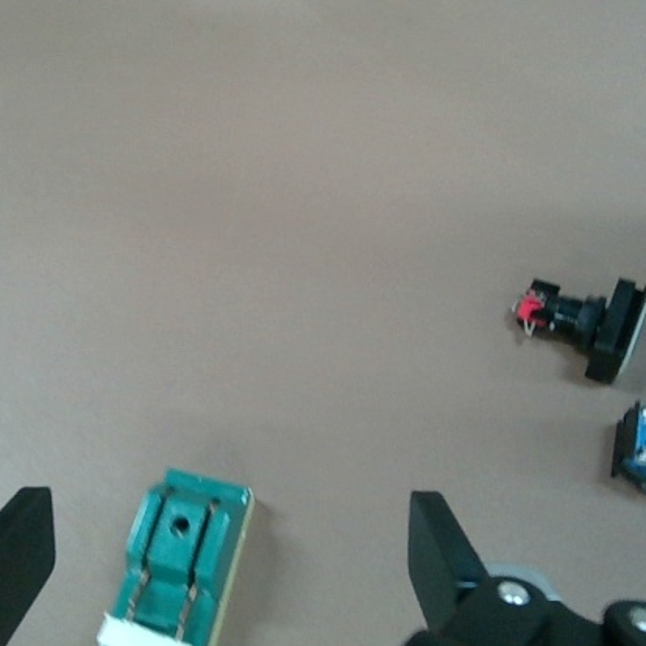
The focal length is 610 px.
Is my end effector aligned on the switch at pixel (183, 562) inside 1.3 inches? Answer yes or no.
no
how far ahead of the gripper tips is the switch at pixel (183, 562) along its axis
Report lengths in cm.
~8.7 centimetres
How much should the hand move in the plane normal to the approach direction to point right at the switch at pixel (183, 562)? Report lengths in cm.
left 2.6 centimetres, down 5.9 centimetres
